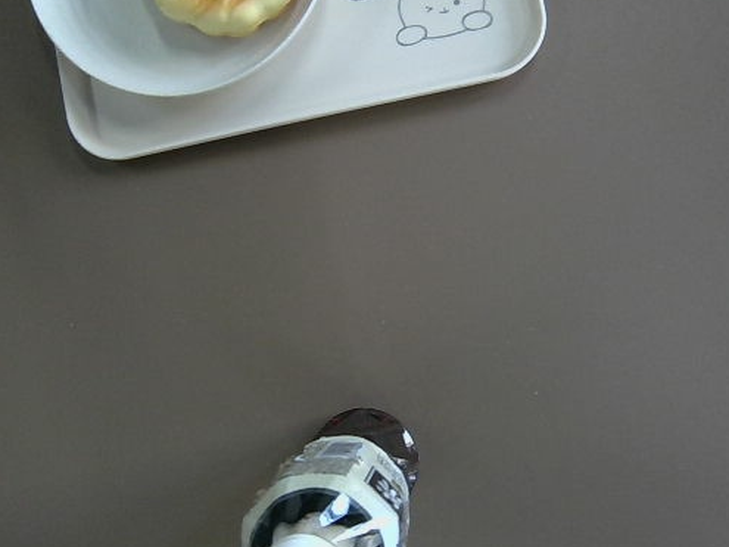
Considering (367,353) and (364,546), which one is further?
(367,353)

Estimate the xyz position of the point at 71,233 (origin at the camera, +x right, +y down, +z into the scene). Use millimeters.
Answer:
(-195, -26, 450)

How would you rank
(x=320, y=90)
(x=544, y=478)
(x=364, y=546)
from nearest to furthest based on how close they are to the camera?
1. (x=364, y=546)
2. (x=544, y=478)
3. (x=320, y=90)

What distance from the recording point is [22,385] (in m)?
0.447

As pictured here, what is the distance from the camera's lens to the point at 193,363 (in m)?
0.436

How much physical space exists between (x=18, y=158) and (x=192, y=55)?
0.138 meters

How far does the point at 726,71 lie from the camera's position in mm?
414

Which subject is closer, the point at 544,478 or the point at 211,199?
the point at 544,478

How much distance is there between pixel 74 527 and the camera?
43.7 cm

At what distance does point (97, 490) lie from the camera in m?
0.437

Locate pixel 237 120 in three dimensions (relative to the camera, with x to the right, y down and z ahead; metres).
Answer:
(-0.082, -0.099, 0.440)

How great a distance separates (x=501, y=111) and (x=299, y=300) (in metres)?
0.172

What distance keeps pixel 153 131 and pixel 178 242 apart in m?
0.074

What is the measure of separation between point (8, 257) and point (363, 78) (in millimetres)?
264

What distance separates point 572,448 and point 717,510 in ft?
0.294

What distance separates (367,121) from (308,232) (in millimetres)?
79

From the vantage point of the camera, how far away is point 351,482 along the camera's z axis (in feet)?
0.840

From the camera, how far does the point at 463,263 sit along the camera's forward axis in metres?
0.423

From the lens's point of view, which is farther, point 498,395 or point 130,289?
point 130,289

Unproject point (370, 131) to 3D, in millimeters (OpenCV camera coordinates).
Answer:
(4, -89, 433)

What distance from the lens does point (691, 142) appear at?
0.413 m

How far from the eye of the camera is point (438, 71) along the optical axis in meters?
0.429

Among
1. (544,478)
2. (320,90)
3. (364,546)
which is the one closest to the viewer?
(364,546)
